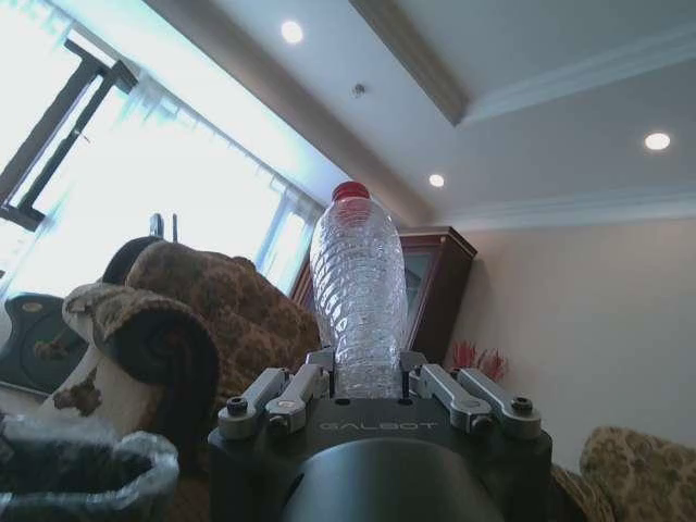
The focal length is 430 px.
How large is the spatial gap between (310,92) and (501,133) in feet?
4.490

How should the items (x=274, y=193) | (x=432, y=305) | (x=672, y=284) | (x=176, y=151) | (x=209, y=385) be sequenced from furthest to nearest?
1. (x=274, y=193)
2. (x=176, y=151)
3. (x=432, y=305)
4. (x=672, y=284)
5. (x=209, y=385)

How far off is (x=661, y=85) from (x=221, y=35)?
2.541 metres

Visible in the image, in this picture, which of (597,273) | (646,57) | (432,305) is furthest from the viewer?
(432,305)

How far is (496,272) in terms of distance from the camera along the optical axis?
3.277m

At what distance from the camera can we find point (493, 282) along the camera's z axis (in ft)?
10.656

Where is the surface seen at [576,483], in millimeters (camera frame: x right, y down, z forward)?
(933, 882, 1694)

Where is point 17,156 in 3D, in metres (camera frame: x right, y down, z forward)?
(-2.301, -0.761, 2.972)

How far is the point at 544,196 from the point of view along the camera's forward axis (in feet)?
10.510

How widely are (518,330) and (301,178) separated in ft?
7.522

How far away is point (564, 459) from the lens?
231.8 centimetres

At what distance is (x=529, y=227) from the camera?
326.9cm

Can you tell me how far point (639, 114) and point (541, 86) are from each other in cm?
52.7

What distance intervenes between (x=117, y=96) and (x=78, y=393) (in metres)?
3.127

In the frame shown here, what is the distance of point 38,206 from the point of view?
9.911ft

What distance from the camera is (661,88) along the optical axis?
6.799ft

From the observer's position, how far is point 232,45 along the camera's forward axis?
2829 millimetres

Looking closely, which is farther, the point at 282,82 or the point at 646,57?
the point at 282,82

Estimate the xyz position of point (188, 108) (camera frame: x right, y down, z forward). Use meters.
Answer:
(-1.329, -1.334, 3.626)

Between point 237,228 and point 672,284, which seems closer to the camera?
point 672,284

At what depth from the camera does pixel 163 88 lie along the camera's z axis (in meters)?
3.522

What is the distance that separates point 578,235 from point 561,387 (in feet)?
3.536
